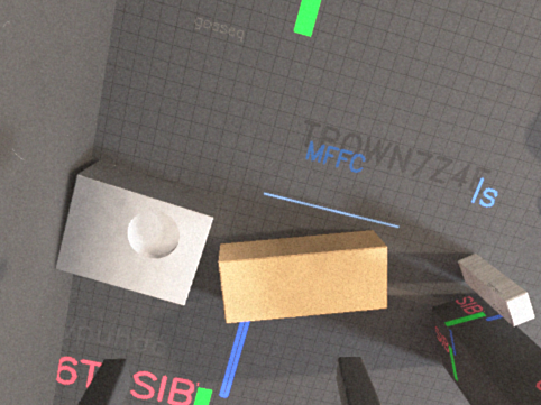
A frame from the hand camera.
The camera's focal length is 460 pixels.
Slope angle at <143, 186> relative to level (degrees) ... 90°
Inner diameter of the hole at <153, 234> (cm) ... 3.1cm
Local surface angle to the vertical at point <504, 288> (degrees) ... 0°
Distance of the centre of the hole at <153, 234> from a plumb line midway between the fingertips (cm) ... 4.9cm
